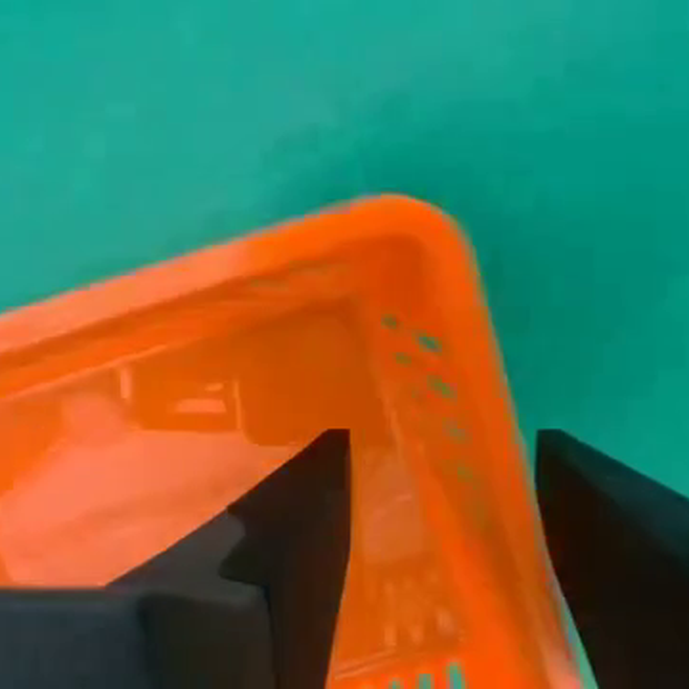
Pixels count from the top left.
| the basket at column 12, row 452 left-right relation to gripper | left |
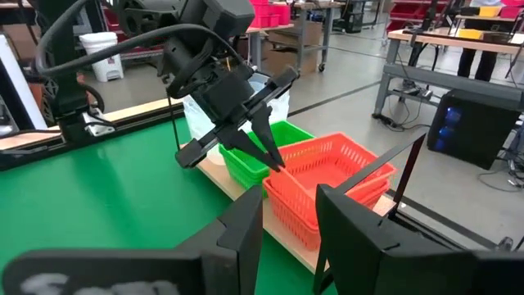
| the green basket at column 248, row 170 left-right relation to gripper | left |
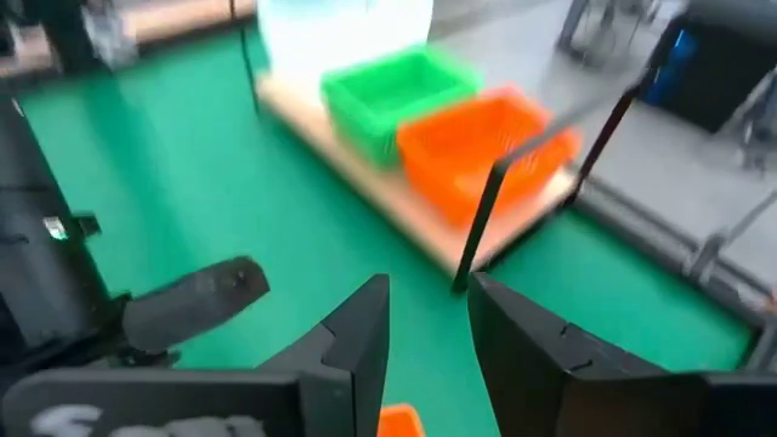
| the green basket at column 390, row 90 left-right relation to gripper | left |
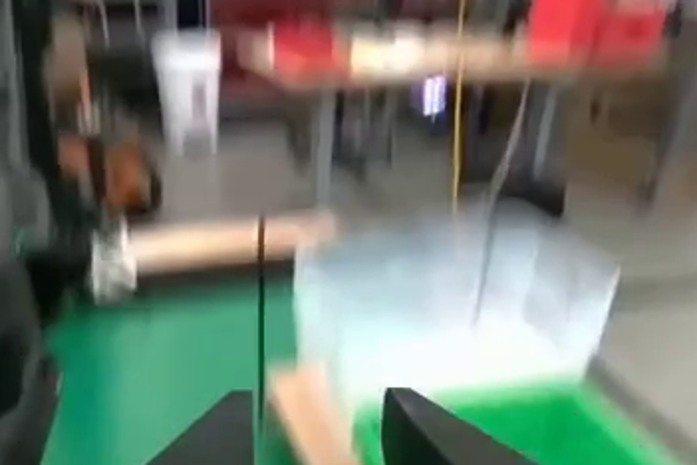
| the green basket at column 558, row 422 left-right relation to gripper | right |
